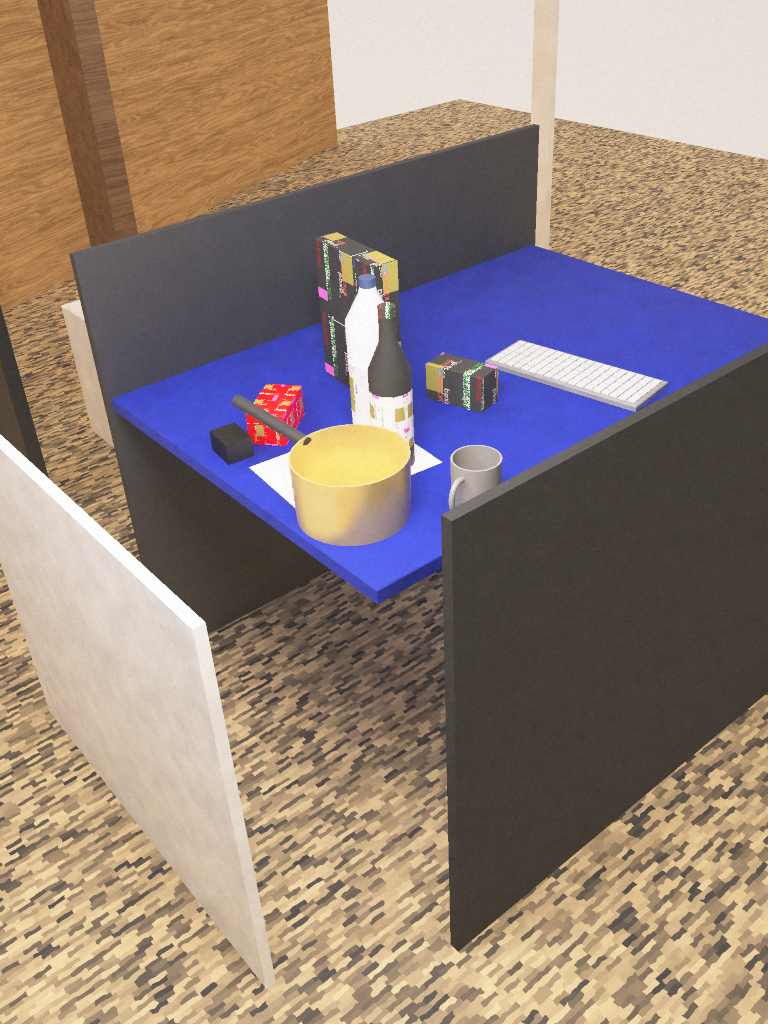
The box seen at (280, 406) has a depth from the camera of 1.9 m.
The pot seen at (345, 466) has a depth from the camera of 1.8 m.
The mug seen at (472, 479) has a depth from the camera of 1.6 m.
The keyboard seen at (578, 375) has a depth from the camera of 2.0 m.
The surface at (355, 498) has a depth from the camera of 1.6 m.
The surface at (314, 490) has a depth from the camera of 1.6 m.
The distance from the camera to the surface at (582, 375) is 2.0 m.
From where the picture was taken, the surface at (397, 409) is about 1.7 m away.
